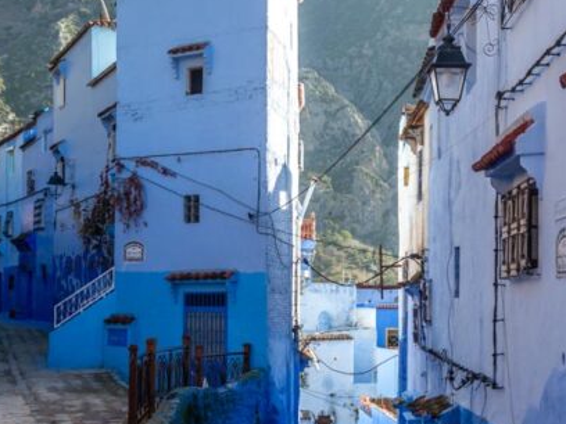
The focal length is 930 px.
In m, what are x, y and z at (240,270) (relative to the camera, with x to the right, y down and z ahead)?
(-1.00, 1.41, 22.07)

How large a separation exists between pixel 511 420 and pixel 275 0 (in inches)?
600

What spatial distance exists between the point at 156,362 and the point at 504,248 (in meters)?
6.40

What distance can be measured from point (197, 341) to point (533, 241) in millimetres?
14082

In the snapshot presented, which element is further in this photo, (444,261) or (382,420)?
(382,420)

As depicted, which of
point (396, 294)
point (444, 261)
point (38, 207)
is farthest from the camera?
point (396, 294)

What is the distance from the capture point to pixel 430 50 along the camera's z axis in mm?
13499

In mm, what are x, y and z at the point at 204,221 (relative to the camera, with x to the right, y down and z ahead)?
(-1866, 232, 22346)

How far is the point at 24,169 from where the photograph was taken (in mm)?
35316

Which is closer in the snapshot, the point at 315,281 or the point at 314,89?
the point at 315,281

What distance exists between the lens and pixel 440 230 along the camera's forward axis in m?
15.7

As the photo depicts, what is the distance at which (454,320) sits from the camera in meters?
14.1

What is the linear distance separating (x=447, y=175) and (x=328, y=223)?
162 feet

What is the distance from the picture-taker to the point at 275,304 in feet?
73.5

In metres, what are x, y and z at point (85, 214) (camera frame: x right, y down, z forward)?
(-5.66, 0.08, 26.84)

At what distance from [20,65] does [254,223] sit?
50.7 m

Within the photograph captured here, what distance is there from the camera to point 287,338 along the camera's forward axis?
23.5 m

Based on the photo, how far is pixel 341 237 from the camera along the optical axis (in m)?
62.0

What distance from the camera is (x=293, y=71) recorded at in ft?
85.6

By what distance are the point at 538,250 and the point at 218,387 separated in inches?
400

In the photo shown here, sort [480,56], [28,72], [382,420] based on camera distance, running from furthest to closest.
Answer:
[28,72], [382,420], [480,56]

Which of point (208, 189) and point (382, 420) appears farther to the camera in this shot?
point (382, 420)

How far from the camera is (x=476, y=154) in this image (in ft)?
41.1
